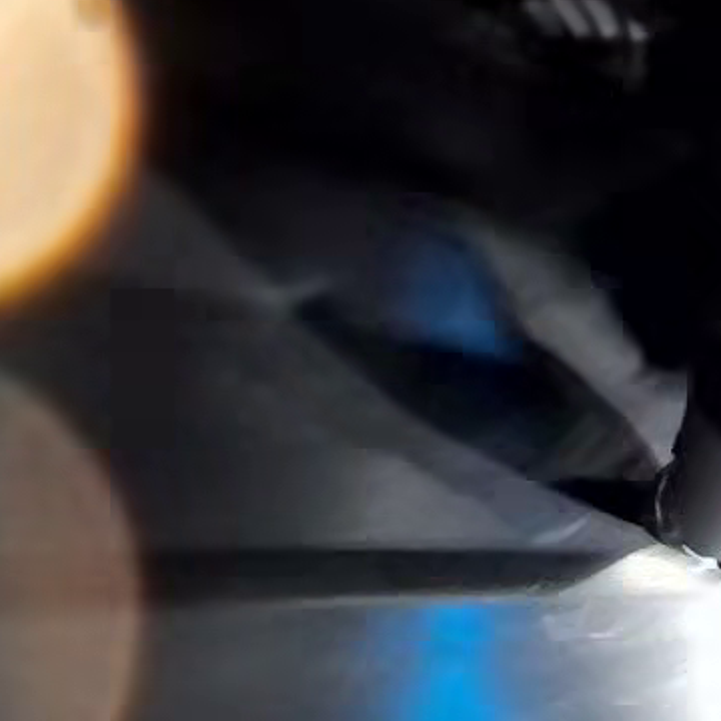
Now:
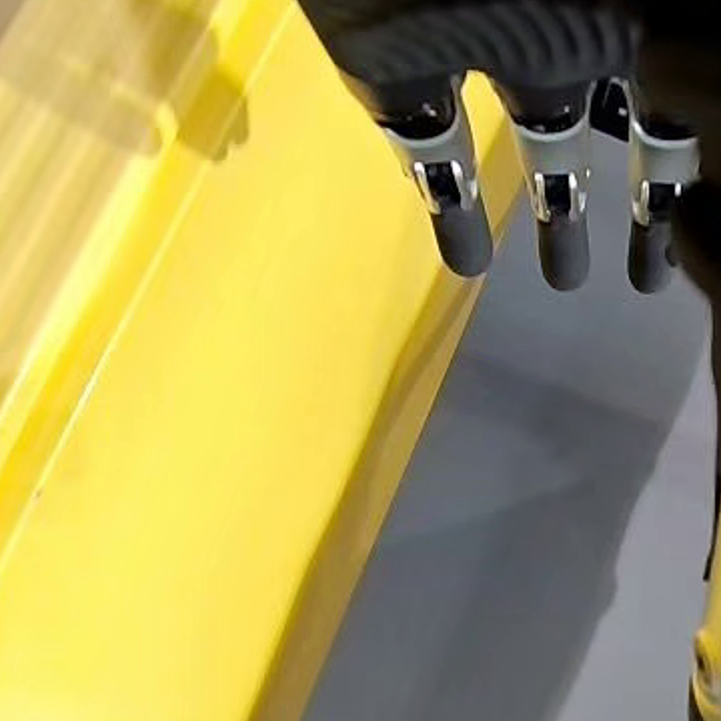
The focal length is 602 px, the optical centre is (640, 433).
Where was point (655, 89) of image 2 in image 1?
on the gripper
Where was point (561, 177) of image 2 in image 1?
moved
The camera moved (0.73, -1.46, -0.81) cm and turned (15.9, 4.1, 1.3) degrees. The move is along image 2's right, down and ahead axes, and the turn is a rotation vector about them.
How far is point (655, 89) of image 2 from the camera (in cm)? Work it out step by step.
Match in image 1: it moves with the camera, so can't triangulate
Depth ≈ 6.2 cm
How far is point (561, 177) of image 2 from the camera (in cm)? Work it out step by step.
Match in image 1: it moved, so can't triangulate
Depth ≈ 15.4 cm
